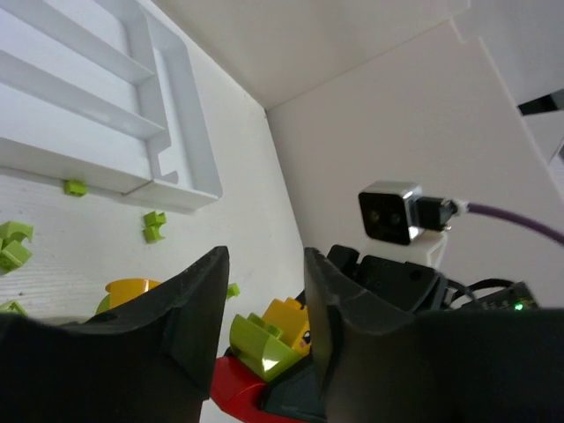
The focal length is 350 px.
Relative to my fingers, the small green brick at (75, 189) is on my left.
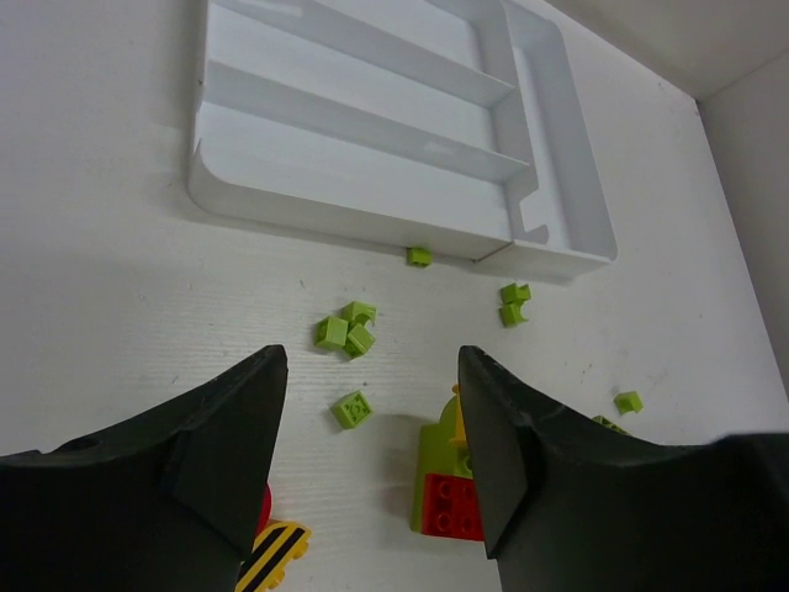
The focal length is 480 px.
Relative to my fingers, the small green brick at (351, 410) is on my left.
